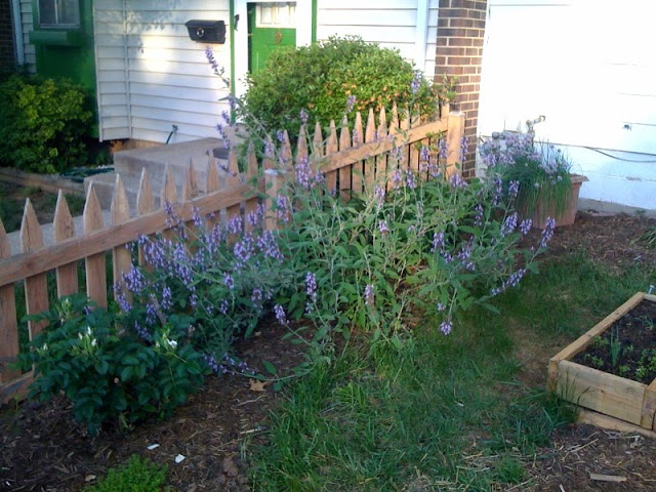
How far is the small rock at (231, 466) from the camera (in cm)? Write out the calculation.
Edges: (230, 456), (230, 476)
Real size ~ 8.3 cm
Size in the image = 476 - 456 = 20 px
Focal length ~ 750 px
Distance = focal length * real size / size in the image = 750 * 8.3 / 20 = 311.3 cm
